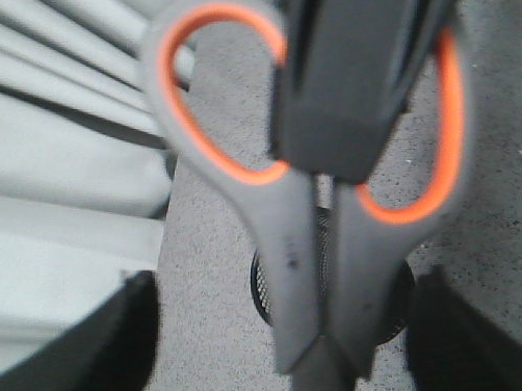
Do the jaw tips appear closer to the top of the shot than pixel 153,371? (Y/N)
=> Y.
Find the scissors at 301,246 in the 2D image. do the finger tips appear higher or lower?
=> Lower.
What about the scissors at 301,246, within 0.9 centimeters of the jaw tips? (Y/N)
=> N.
